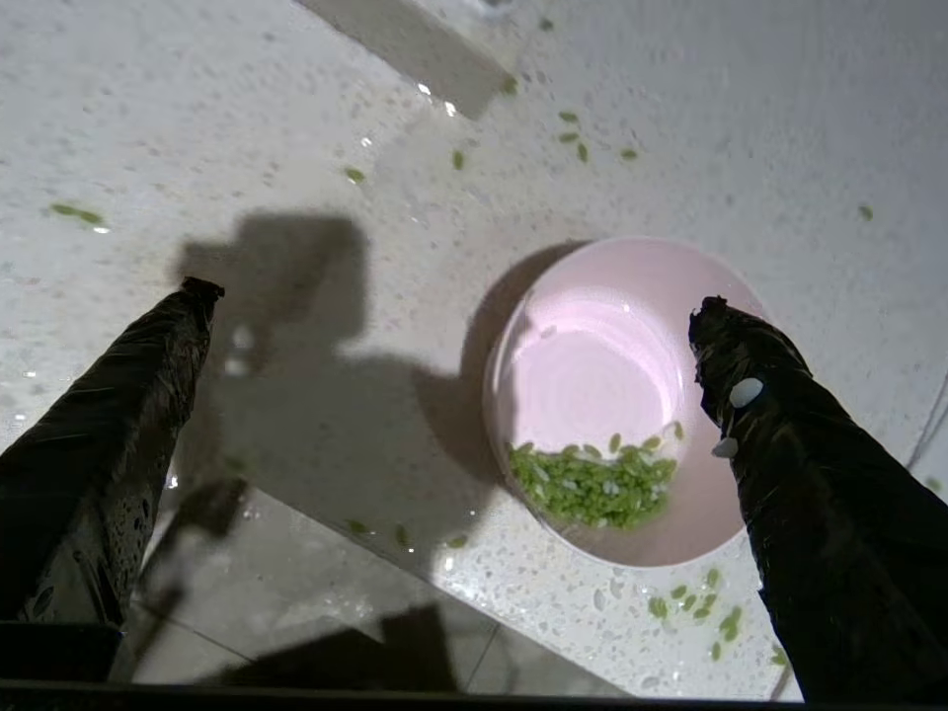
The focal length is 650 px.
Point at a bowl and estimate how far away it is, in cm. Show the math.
Pixel: (592, 361)
Endpoints: (604, 560), (634, 237)
Apparent size = √((634 - 604)² + (560 - 237)²) = 324 px
Actual size ≈ 14.3 cm
Distance = focal length × actual size / apparent size = 650 × 14.3 / 324 = 28.7 cm
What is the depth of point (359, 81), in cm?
28.5
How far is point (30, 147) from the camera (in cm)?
25.0
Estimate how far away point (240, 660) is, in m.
0.26
